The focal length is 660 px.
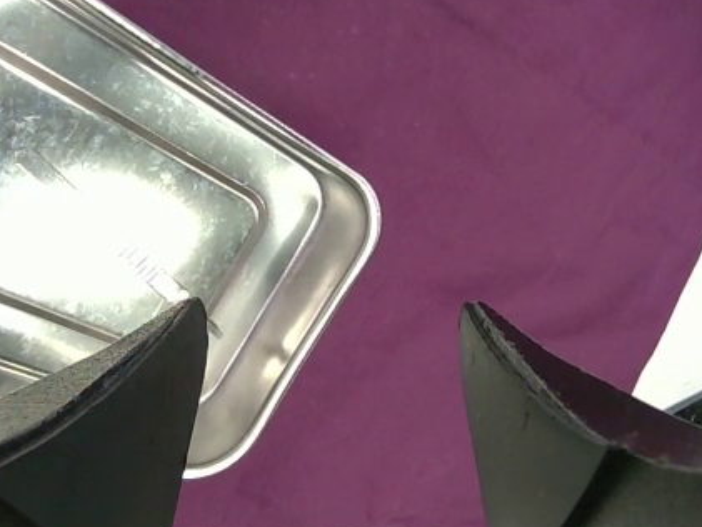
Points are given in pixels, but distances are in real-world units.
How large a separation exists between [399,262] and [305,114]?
0.329 feet

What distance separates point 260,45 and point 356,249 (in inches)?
3.98

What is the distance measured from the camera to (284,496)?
0.378 m

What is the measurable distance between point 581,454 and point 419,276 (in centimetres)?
30.3

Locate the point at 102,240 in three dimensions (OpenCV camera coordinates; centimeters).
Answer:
(-10.9, -1.0, 28.7)

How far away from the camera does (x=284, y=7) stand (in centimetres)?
29.0

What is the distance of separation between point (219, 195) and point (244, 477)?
0.519 feet

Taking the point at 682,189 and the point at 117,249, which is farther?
the point at 682,189

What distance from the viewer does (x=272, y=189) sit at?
0.316 m

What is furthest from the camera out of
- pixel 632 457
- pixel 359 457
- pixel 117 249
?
pixel 359 457

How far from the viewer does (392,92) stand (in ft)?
1.079

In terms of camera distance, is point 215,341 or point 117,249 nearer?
point 117,249

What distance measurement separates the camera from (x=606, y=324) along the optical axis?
0.465 meters

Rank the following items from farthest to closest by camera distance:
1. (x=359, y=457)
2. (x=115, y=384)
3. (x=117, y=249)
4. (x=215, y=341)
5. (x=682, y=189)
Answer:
(x=682, y=189), (x=359, y=457), (x=215, y=341), (x=117, y=249), (x=115, y=384)

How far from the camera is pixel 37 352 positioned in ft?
0.947

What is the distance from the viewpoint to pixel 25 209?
0.884 ft

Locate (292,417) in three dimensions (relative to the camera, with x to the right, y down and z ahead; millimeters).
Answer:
(-32, 84, 364)

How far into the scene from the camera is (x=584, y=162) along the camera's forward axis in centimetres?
40.6

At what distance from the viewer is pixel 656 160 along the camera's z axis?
0.437 meters

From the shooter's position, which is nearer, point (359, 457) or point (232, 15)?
point (232, 15)

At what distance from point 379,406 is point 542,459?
1.018 feet

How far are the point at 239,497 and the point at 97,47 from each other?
242 mm

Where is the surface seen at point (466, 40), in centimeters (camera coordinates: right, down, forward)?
(6.0, -11.7, 33.9)
